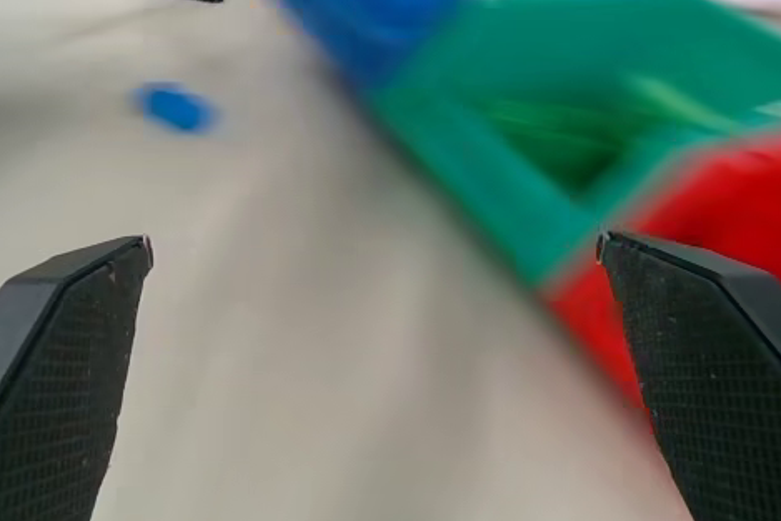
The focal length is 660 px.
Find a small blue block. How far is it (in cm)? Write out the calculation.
Location: (165, 104)
Opposite edges: (139, 88), (212, 122)
Apparent size = √((212 − 139)² + (122 − 88)²) = 81 px
Physical size ≈ 3.6 cm
Distance = focal length × physical size ÷ apparent size = 660 × 3.6 ÷ 81 = 29.3 cm
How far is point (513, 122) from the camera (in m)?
0.284
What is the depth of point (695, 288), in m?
0.077
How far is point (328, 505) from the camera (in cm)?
17.8
